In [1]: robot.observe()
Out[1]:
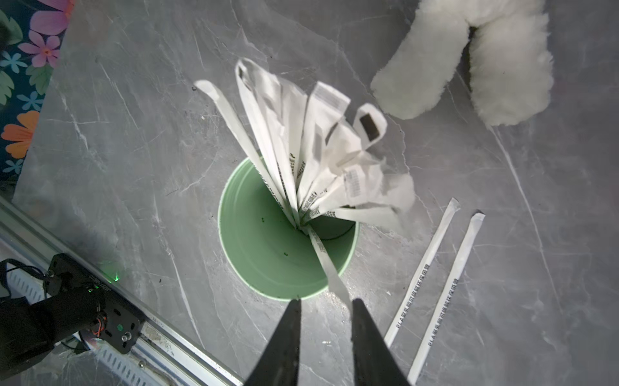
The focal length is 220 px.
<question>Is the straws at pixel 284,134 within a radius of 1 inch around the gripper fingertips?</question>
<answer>no</answer>
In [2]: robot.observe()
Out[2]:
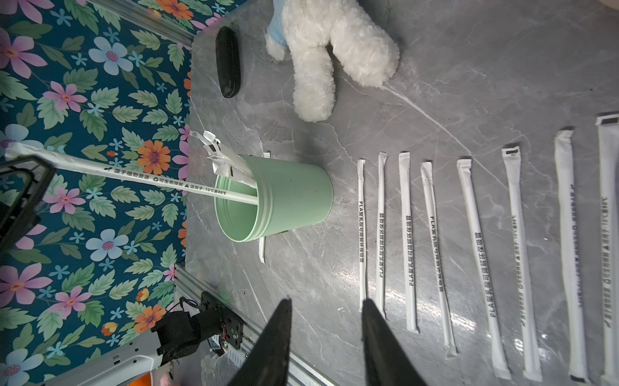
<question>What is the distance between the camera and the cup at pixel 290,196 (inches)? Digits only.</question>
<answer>11.7</answer>
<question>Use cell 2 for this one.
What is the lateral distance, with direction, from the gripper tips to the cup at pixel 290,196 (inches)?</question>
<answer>left 1.6</answer>
